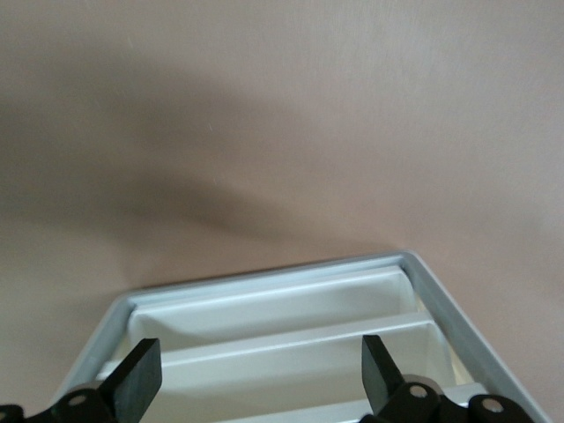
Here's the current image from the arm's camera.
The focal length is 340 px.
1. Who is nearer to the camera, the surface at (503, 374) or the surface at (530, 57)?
surface at (503, 374)
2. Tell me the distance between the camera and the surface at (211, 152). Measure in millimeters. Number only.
277
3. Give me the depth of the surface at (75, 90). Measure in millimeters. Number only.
253
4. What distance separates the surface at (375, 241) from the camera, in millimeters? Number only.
317
